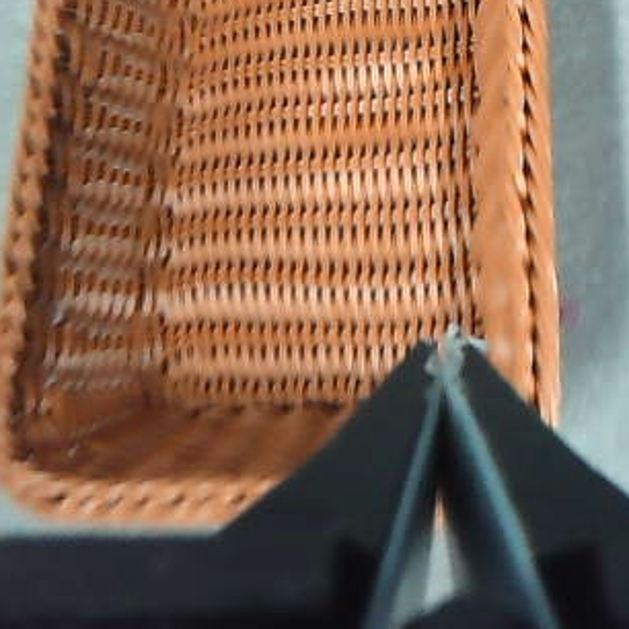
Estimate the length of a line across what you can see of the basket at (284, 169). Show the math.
Actual size ≈ 18.9 cm
Edge pixels: (21, 117), (546, 99)
Apparent size = √((546 - 21)² + (117 - 99)²) = 525 px
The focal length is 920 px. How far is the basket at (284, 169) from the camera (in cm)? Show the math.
Depth = focal length · actual size / apparent size = 920 · 18.9 / 525 = 33.1 cm
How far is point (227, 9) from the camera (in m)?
0.39
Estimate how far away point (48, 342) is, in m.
0.32
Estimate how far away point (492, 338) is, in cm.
31.7
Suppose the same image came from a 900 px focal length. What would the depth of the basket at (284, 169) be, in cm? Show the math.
Depth = focal length · actual size / apparent size = 900 · 18.9 / 525 = 32.4 cm
